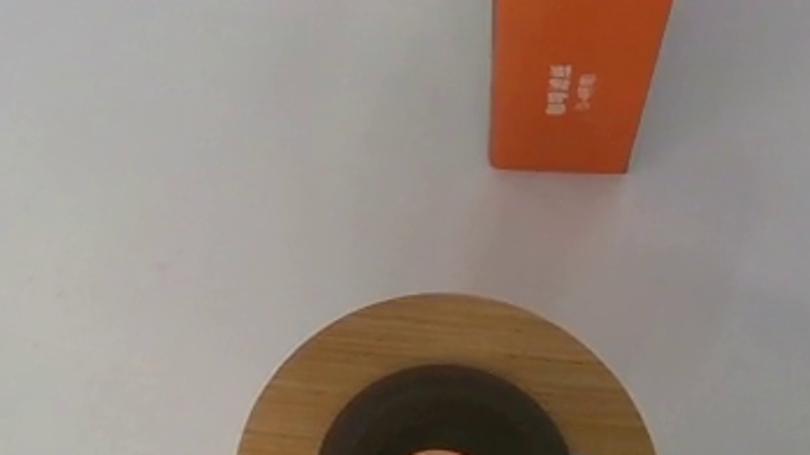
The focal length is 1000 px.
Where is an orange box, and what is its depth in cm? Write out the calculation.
Location: (574, 35)
Edge pixels: (496, 26), (663, 36)
Span in the image = √((663 - 496)² + (36 - 26)²) = 167 px
Real span ≈ 5.3 cm
Depth = focal length × real span / span in the image = 1000 × 5.3 / 167 = 31.7 cm
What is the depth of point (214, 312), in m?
0.41
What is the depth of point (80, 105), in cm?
44.9
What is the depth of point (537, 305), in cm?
39.3
